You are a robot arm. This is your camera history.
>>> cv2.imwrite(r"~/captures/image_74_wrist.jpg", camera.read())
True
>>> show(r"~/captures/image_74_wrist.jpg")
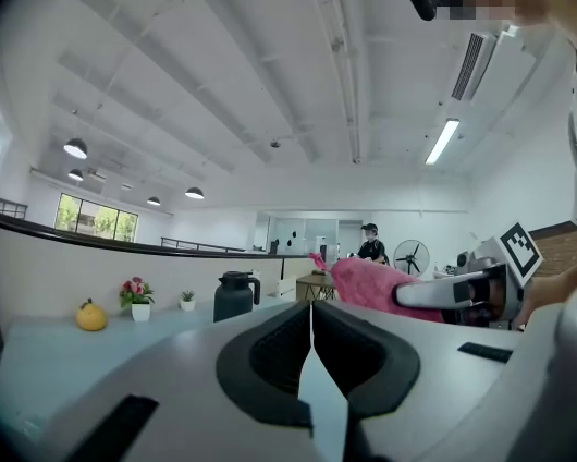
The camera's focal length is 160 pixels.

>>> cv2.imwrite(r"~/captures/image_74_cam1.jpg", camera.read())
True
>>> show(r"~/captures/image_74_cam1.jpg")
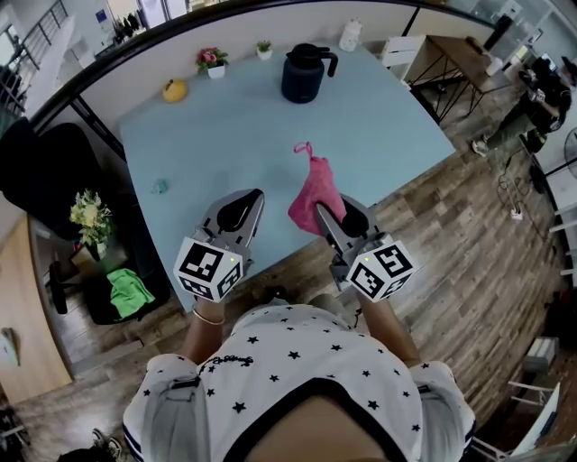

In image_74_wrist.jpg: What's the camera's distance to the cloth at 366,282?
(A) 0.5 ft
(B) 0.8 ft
(A)
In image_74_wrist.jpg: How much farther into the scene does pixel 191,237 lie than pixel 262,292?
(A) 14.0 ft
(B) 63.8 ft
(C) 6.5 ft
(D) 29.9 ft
(A)
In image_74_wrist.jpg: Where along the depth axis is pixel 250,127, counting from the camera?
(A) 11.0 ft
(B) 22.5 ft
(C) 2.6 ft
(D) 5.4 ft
(A)
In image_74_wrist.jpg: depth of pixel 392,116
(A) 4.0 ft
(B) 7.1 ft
(B)
